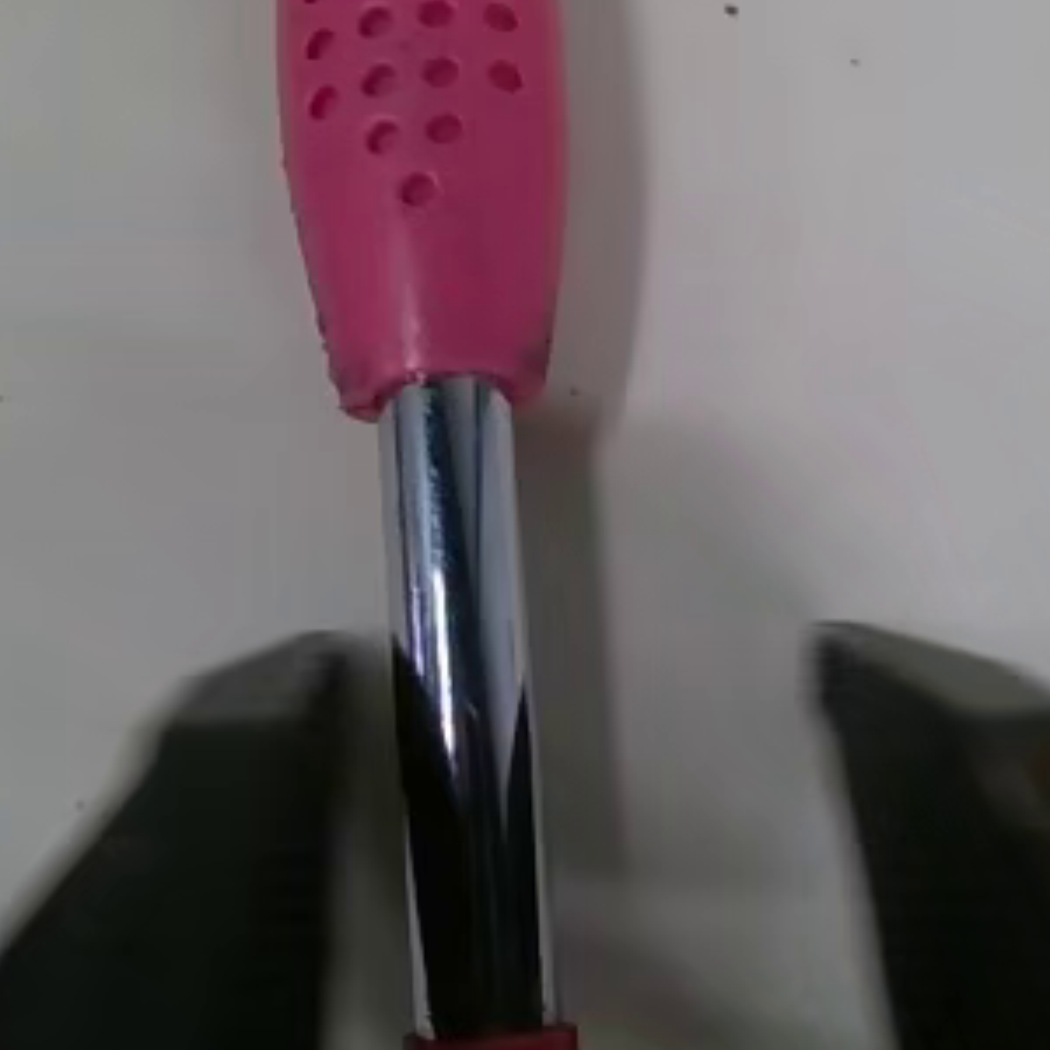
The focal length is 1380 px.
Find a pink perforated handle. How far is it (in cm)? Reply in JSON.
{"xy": [425, 117], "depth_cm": 10.9}
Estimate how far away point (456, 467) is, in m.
0.107
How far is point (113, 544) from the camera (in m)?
0.106
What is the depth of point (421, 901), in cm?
10.1
